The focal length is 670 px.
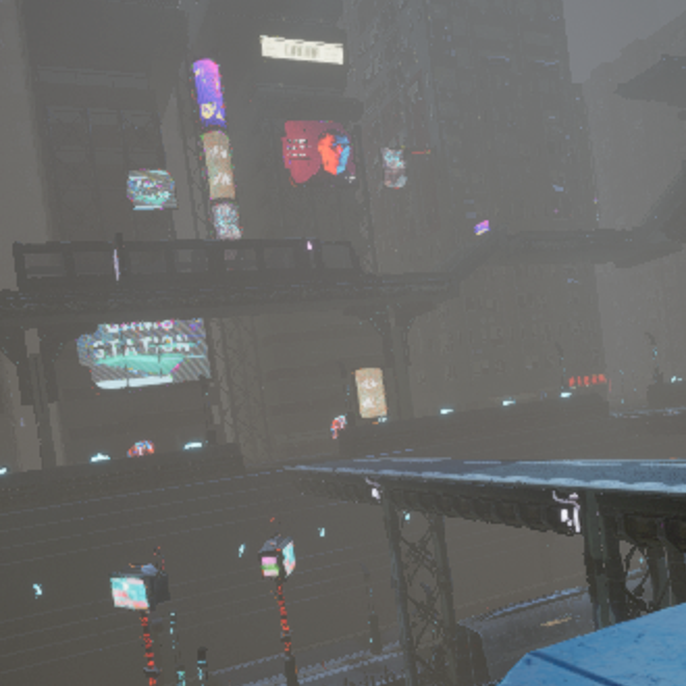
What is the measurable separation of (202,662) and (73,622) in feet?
43.4

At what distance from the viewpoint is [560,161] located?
70.4 meters

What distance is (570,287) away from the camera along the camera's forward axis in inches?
2704

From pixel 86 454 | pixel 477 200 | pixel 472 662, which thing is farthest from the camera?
pixel 477 200

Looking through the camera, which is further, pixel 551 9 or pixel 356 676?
pixel 551 9

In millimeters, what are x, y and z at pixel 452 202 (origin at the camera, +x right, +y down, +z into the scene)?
(9838, -12212, 63498)

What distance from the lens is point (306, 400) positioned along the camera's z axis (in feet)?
184

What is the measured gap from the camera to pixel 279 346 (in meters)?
56.0

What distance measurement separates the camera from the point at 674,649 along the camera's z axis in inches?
72.6

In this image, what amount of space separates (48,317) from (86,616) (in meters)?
18.1

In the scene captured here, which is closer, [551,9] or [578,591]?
[578,591]

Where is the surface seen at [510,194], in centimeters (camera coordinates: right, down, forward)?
(1593, -1363, 6707)

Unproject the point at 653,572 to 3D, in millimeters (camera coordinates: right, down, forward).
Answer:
(10111, 7577, 21065)

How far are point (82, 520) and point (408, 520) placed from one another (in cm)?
2212

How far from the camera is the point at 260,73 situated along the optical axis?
60324 millimetres

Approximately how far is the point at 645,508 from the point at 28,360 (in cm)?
3713

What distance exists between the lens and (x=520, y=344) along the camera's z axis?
214 ft

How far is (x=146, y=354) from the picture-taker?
51.1m

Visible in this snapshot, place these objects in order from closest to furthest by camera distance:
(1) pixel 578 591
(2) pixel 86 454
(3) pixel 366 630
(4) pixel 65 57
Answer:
(1) pixel 578 591 → (3) pixel 366 630 → (2) pixel 86 454 → (4) pixel 65 57

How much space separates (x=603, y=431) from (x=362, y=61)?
47553 mm

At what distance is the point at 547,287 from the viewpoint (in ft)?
227

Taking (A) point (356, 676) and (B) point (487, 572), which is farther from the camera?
(B) point (487, 572)

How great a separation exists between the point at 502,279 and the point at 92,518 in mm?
44799
